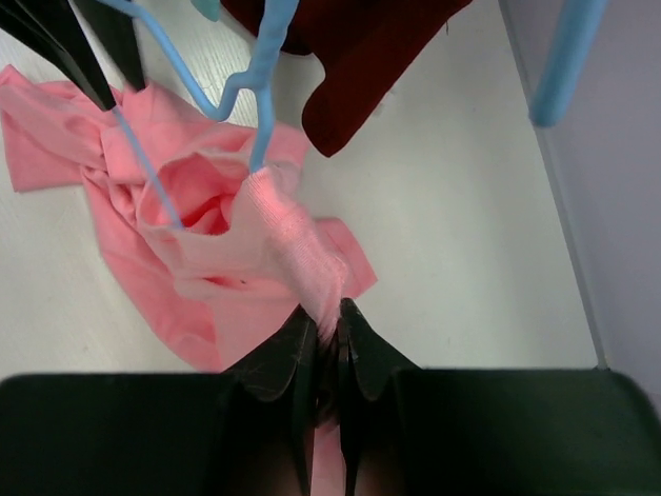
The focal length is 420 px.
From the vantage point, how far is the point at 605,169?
549 mm

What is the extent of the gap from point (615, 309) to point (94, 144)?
0.71 metres

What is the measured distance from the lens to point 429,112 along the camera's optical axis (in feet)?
1.67

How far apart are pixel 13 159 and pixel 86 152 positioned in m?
0.07

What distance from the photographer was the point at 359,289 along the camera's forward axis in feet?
1.57

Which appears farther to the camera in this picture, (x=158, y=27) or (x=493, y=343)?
(x=493, y=343)

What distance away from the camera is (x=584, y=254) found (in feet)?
2.05

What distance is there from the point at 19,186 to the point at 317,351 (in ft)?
1.20

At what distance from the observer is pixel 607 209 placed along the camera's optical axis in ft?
1.87

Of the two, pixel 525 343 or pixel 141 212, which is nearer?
pixel 141 212

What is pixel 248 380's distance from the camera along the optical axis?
0.243 ft

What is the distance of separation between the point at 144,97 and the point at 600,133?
54.3 cm

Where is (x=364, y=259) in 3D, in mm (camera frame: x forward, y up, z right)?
(479, -13, 39)

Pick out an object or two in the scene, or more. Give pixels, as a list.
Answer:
- thin light-blue hanger (262,70)
- cloth (205,270)

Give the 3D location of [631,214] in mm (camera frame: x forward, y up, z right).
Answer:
(545, 44, 397)

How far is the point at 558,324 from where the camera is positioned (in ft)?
2.01

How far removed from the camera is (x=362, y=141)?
1.559ft
